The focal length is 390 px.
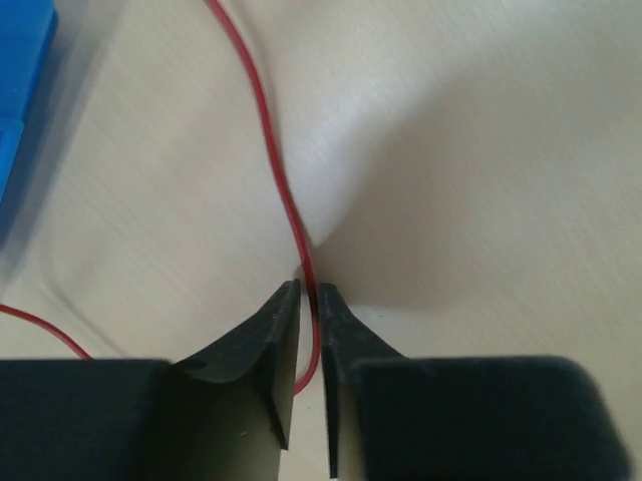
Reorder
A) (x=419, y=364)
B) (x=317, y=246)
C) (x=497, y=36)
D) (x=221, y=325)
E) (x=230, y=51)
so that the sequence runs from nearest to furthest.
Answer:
(x=419, y=364)
(x=497, y=36)
(x=230, y=51)
(x=317, y=246)
(x=221, y=325)

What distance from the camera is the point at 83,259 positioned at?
0.601 ft

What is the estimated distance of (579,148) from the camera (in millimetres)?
114

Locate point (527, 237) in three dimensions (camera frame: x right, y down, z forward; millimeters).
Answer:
(67, -3, 128)

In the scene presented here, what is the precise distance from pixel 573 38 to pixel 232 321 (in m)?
0.157

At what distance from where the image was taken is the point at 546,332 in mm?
139

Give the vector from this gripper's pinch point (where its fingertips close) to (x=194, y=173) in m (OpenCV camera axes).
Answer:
(-0.044, -0.044, 0.000)

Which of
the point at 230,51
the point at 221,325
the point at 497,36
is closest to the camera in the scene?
the point at 497,36

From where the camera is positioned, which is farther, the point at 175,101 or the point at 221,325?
the point at 221,325

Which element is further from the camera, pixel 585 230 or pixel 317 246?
pixel 317 246

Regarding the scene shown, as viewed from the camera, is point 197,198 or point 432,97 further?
point 197,198

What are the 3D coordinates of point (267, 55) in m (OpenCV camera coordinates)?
(-0.018, -0.061, 0.126)

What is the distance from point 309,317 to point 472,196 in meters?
0.079

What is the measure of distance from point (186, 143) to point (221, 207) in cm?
2.7

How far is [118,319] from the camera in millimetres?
194

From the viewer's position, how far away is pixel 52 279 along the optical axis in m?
0.194

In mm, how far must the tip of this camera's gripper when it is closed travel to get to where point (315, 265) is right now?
10

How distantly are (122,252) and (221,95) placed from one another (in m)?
0.087

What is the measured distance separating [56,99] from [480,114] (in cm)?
15.7

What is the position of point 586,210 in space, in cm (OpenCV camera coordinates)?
(8.1, -1.1, 12.0)

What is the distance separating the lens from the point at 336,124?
12.9cm

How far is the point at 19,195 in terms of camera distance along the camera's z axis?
0.581 feet

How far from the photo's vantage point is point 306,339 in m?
0.168

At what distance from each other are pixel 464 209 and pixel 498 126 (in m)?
0.027

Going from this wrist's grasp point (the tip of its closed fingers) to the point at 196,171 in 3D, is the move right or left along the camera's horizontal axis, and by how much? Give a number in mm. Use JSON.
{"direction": "left", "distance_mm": 43}

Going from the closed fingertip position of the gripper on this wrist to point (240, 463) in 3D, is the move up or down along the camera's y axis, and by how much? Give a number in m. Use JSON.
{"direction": "down", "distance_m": 0.020}

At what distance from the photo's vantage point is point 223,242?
15.9cm
